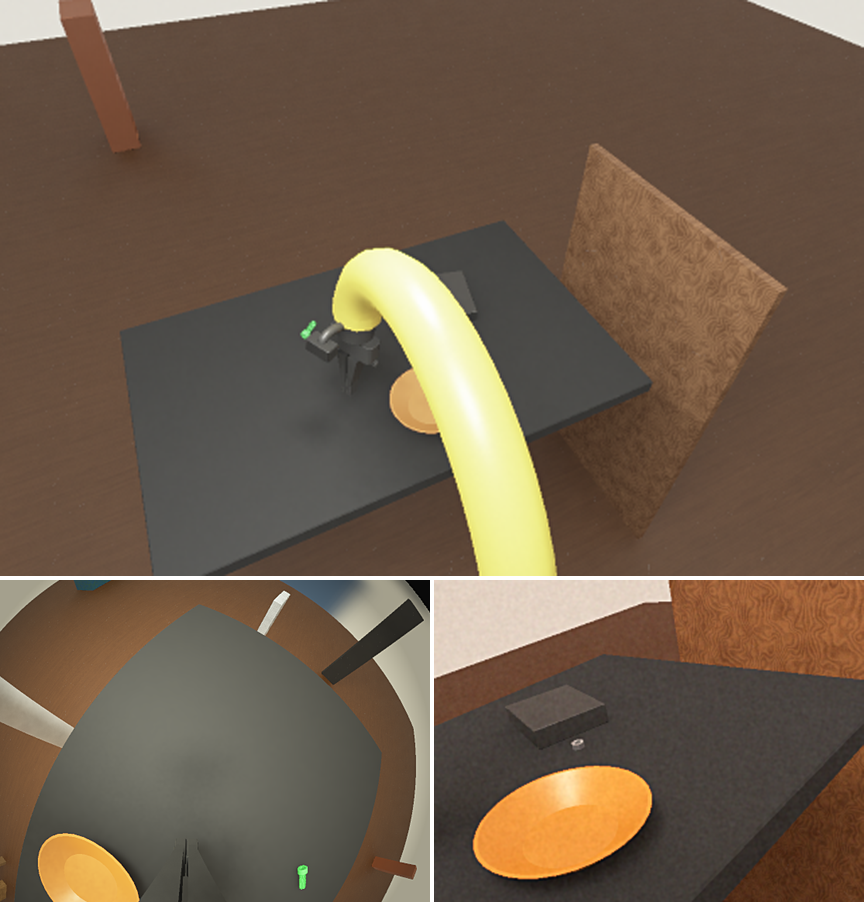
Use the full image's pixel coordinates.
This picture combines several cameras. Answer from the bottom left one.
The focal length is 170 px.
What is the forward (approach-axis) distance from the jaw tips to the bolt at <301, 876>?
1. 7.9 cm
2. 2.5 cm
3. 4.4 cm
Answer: 2
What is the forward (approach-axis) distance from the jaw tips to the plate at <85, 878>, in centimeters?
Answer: 0.8 cm.
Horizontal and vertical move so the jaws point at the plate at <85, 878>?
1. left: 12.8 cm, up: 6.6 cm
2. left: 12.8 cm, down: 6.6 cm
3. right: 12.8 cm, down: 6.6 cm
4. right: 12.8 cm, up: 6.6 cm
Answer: 2
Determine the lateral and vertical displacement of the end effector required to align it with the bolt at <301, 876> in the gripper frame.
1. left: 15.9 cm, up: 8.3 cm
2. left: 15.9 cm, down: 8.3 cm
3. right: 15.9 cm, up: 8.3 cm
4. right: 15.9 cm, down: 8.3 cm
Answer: 4
